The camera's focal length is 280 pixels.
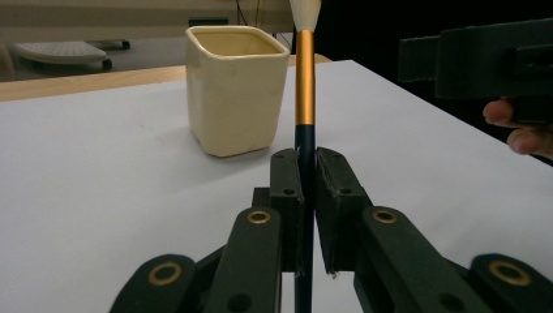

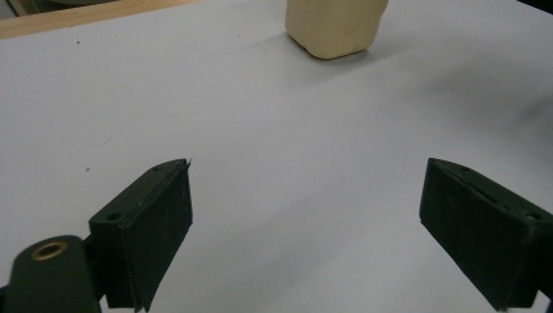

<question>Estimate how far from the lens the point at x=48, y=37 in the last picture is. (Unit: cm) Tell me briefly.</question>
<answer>Estimated at 29.3 centimeters.</answer>
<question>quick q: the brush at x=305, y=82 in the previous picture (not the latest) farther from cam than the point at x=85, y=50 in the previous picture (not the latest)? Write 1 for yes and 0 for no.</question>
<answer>0</answer>
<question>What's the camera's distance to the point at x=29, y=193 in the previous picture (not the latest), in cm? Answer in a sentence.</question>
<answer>Its depth is about 22.8 centimeters.</answer>
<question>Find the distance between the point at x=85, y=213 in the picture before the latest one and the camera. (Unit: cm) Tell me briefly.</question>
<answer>22.1 centimeters.</answer>
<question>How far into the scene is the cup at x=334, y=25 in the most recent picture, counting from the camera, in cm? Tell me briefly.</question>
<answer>Looks like 26.2 centimeters.</answer>
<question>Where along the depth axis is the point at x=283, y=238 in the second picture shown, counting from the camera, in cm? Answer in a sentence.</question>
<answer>The point at x=283, y=238 in the second picture shown sits about 17.1 centimeters away.</answer>
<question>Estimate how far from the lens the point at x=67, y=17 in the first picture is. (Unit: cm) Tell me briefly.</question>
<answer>Approximately 112.8 centimeters.</answer>
